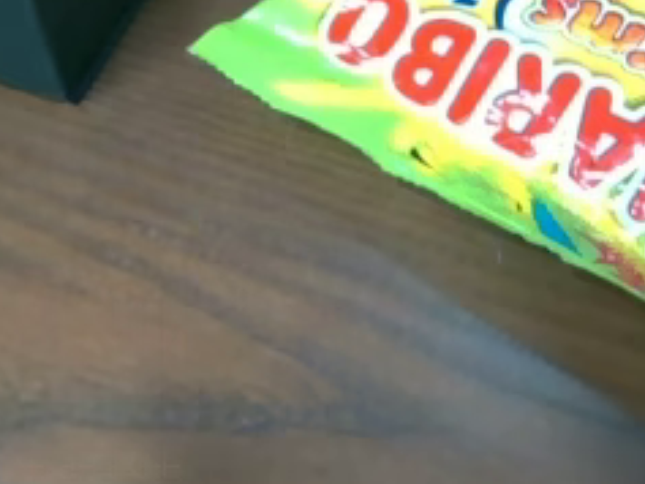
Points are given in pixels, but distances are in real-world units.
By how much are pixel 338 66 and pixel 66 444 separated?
0.380 ft

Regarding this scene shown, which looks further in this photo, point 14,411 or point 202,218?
point 202,218

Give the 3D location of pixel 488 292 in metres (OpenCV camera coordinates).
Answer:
(0.037, 0.012, 0.212)

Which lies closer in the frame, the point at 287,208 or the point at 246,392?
the point at 246,392

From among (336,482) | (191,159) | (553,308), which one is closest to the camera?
(336,482)

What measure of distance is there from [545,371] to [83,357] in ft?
0.341

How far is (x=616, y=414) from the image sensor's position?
19.7 centimetres

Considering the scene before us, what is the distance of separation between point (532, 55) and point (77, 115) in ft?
0.387

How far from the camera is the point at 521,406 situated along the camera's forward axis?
0.197m

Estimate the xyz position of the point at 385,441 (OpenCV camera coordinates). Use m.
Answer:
(0.013, 0.043, 0.192)

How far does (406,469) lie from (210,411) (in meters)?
0.044

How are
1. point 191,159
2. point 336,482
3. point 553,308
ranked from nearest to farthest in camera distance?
point 336,482, point 553,308, point 191,159

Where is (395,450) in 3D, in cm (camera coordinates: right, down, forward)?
(1.5, 4.5, 19.2)

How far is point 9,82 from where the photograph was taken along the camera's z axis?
24.0cm

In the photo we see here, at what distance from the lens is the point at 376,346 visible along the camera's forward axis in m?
0.204

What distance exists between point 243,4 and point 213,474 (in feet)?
0.456

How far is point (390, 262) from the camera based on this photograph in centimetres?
21.5

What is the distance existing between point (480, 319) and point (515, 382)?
16 mm

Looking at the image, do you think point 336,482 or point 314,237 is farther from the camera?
point 314,237

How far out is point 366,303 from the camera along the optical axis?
8.24 inches

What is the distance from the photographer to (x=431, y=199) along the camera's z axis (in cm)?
22.4

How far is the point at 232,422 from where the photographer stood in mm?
193

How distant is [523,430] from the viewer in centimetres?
19.5
